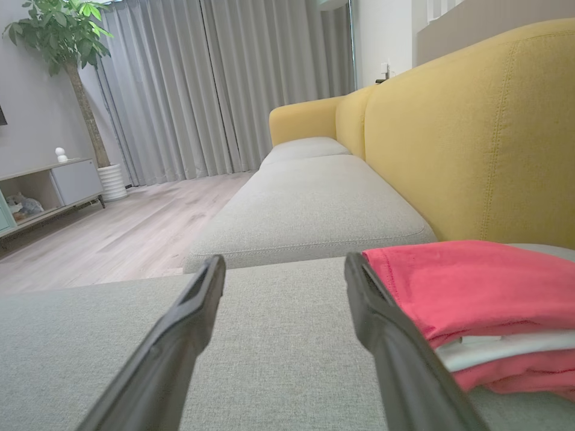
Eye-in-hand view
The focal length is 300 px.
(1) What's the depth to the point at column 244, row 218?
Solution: 72.7 cm.
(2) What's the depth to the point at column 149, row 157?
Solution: 374.8 cm.
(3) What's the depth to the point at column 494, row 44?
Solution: 52.9 cm.
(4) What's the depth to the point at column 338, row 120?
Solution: 250.3 cm.
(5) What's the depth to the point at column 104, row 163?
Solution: 312.1 cm.
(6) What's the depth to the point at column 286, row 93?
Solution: 347.4 cm.
